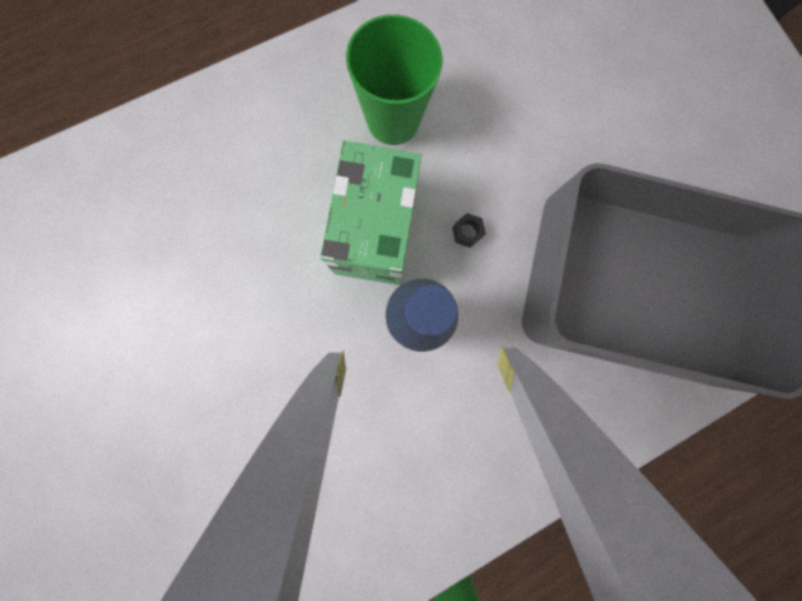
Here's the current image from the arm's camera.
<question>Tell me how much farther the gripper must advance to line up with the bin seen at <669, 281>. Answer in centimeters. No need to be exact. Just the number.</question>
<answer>21</answer>
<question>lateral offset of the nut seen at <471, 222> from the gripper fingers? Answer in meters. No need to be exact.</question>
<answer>right: 0.07</answer>
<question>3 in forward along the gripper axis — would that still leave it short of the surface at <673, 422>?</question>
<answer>yes</answer>
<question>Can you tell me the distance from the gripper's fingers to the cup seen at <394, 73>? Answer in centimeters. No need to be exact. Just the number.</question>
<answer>34</answer>
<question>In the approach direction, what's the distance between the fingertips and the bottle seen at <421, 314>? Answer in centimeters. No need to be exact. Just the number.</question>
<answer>3</answer>
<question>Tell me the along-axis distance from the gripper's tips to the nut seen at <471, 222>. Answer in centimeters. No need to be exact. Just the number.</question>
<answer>23</answer>
